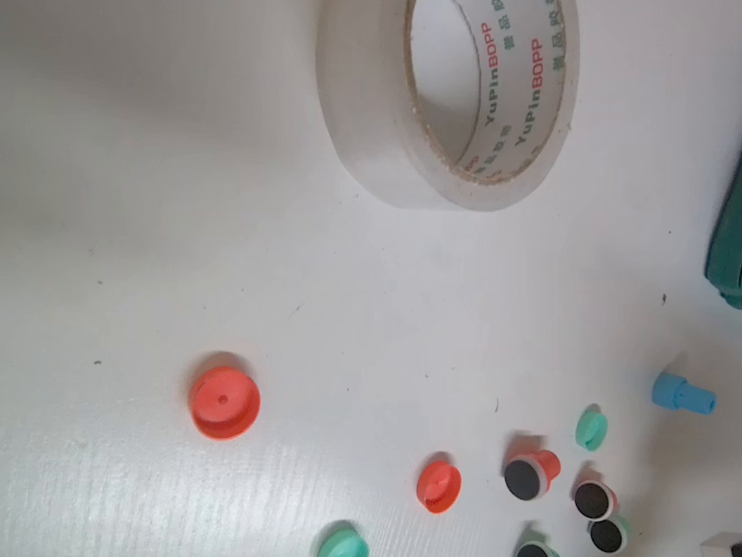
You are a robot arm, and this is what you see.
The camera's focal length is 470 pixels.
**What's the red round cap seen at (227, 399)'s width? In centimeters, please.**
2.6 cm

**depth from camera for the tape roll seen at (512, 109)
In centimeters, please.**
20.8 cm

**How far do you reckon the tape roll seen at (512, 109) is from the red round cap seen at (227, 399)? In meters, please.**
0.169 m

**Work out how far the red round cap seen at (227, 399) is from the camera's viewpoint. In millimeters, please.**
186 mm

